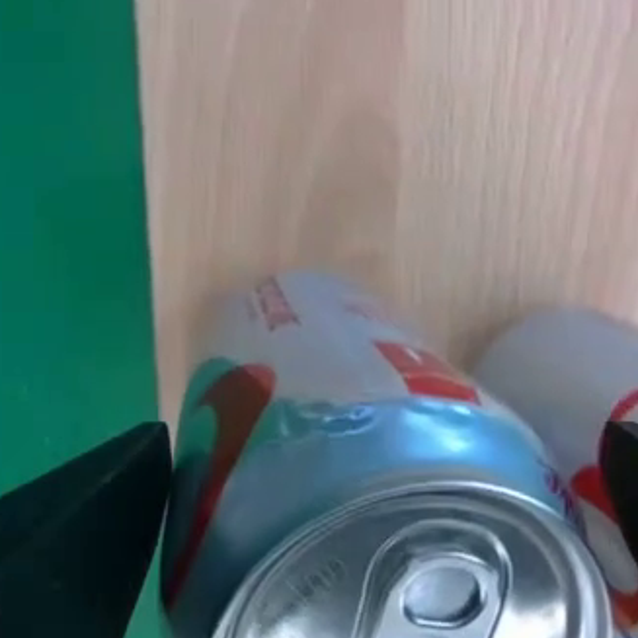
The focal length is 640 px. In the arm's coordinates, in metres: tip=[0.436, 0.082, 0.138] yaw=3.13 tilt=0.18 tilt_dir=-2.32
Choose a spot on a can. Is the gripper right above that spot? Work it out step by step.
Can: pixel (381, 574)
Where the gripper would land: (404, 460)
Offset right in the picture ≈ -0.008 m
Offset up in the picture ≈ -0.007 m
Picture right, in the arm's axes = (cos(yaw), sin(yaw)) = (cos(3.13), sin(3.13)) = (-1.000, 0.012)
Picture up, in the arm's axes = (-sin(yaw), cos(yaw)) = (-0.012, -1.000)
Move = offset right × picture right + offset up × picture up = -0.008 × (-1.000, 0.012) + (-0.007) × (-0.012, -1.000) = (0.008, 0.007) m
New position = tip + move = (0.436, 0.082) + (0.008, 0.007) = (0.444, 0.089) m
Length of the move = √(0.008² + 0.007²) = 0.011 m
Lined up (within 0.02 m)? 0.011 < 0.02, so yes
